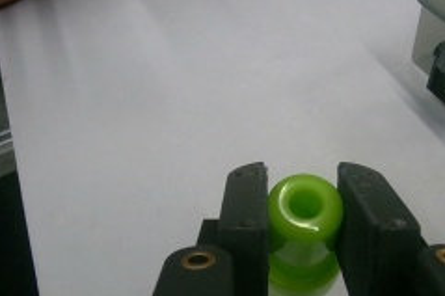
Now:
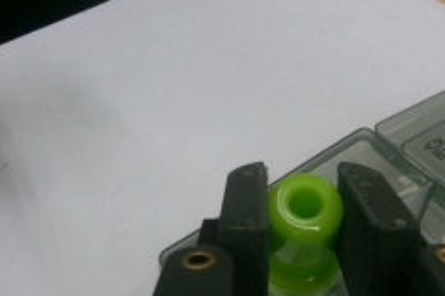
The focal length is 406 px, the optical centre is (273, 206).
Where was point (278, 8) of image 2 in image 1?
out of view
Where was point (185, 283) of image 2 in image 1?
on the gripper
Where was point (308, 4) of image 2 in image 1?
out of view
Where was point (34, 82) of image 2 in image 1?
out of view
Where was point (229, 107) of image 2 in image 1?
out of view
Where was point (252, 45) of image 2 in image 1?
out of view
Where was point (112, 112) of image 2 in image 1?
out of view
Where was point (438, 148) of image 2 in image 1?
out of view
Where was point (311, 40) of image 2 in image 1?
out of view
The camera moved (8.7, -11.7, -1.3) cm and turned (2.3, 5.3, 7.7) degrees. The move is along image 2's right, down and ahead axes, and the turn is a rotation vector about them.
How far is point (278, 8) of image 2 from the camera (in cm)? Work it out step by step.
Match in image 1: out of view, so can't triangulate
Depth by eye ≈ 36.3 cm
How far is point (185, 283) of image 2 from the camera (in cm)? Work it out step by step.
Match in image 1: it moves with the camera, so can't triangulate
Depth by eye ≈ 6.6 cm
